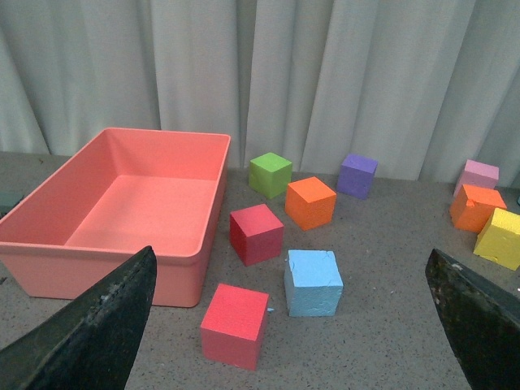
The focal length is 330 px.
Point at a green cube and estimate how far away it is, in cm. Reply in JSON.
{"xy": [270, 170], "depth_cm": 61.3}
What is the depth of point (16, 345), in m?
0.061
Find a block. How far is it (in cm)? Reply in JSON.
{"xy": [233, 324], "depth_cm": 33.2}
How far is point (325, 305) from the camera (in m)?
0.403
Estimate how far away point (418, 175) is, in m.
0.723
